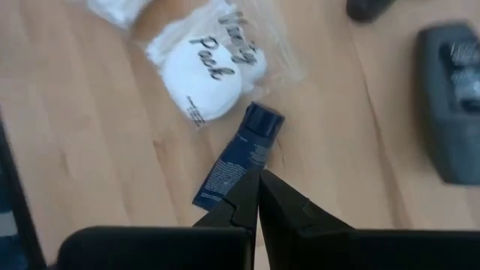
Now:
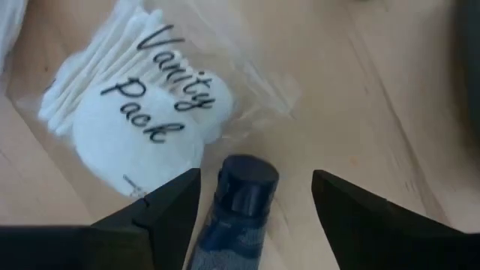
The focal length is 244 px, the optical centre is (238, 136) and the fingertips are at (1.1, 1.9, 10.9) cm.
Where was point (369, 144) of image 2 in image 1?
[349, 118]
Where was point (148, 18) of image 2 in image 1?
[228, 7]
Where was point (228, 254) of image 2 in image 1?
[238, 168]
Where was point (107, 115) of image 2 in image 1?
[190, 55]
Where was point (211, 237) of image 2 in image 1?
[231, 150]
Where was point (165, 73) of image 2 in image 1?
[231, 38]
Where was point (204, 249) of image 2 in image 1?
[223, 160]
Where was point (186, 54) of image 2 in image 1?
[246, 31]
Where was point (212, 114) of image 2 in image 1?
[253, 69]
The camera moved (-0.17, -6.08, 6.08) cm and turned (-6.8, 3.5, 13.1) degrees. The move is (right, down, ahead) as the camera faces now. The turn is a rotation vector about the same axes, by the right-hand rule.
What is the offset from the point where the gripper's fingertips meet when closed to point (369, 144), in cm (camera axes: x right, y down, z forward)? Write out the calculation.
In image 1: (349, 118)
Lens distortion: small
With the camera's turn undone = (349, 118) rotated by (6.8, -3.5, -13.1) degrees = (324, 66)
Parallax in y = 66 - 144 = -78 px
Pixels from centre = 66 - 136 = -70 px
Depth = (focal length × move down - pixels from centre × move ahead) / parallax = (244 × (-6.08) - (-70) × 6.08) / (-78) = (-1483.52 - (-425.6)) / (-78) = -1057.92 / (-78) = 13.6 cm
Right of the camera = (x - centre x) × depth / focal length = (369 - 238) × 13.6 / 244 = 7.3 cm
Down from the camera = (y - centre y) × depth / focal length = (144 - 136) × 13.6 / 244 = 0.4 cm
From the fingertips = (right, down, depth) - fingertips = (7.3, 0.4, 13.6) - (1.1, 1.9, 10.9) = (6.2, -1.5, 2.7) cm
Between the fingers? no
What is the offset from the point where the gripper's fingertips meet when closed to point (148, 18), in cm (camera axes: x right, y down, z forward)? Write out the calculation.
In image 1: (228, 7)
Lens distortion: small
With the camera's turn undone = (228, 7) rotated by (6.8, -3.5, -13.1) degrees = (177, -26)
Parallax in y = -26 - 18 = -44 px
Pixels from centre = -26 - 136 = -162 px
Depth = (focal length × move down - pixels from centre × move ahead) / parallax = (244 × (-6.08) - (-162) × 6.08) / (-44) = (-1483.52 - (-984.96)) / (-44) = -498.56 / (-44) = 11.3 cm
Right of the camera = (x - centre x) × depth / focal length = (148 - 238) × 11.3 / 244 = -4.2 cm
Down from the camera = (y - centre y) × depth / focal length = (18 - 136) × 11.3 / 244 = -5.5 cm
From the fingertips = (right, down, depth) - fingertips = (-4.2, -5.5, 11.3) - (1.1, 1.9, 10.9) = (-5.3, -7.4, 0.4) cm
Between the fingers? no
